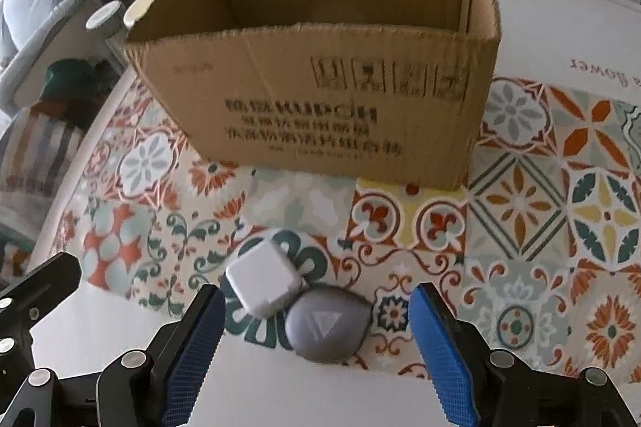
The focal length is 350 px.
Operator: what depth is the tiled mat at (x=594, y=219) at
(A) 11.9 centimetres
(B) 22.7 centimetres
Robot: (B) 22.7 centimetres
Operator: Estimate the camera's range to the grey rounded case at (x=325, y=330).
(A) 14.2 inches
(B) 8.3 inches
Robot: (B) 8.3 inches
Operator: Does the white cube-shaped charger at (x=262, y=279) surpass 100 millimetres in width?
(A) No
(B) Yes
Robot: (A) No
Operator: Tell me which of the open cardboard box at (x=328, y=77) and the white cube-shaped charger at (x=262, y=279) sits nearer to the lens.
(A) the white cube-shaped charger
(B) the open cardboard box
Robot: (B) the open cardboard box
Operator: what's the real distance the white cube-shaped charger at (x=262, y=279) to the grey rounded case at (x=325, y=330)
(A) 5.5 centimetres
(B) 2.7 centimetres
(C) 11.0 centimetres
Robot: (A) 5.5 centimetres
